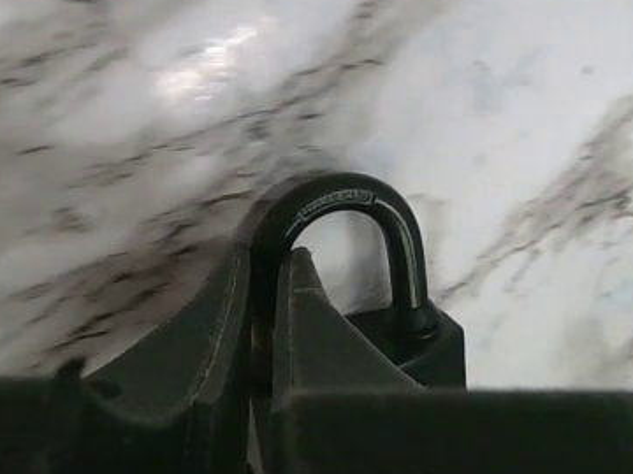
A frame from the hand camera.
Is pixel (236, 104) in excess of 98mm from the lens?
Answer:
Yes
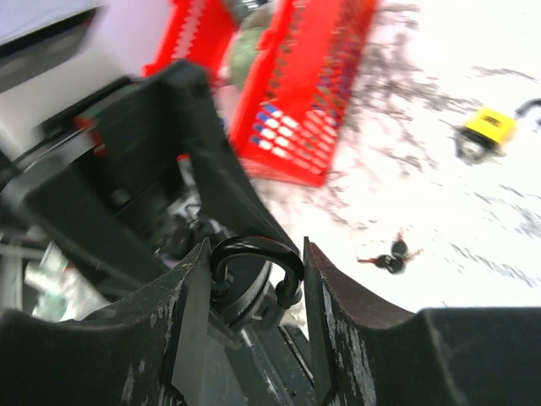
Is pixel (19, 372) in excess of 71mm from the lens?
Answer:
No
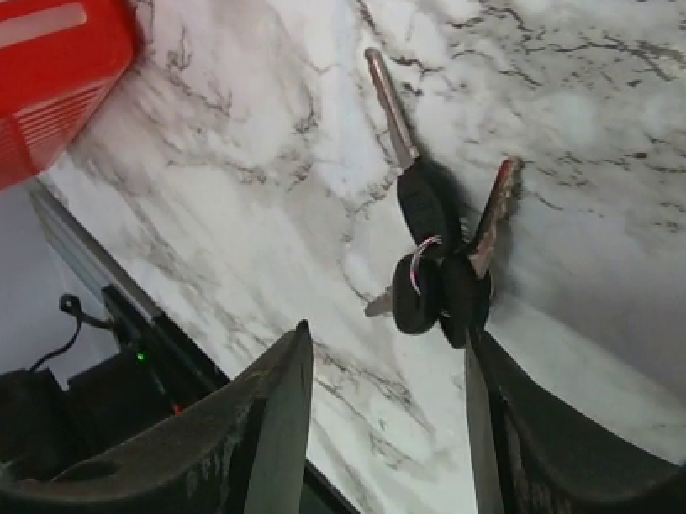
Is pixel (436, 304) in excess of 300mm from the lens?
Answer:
No
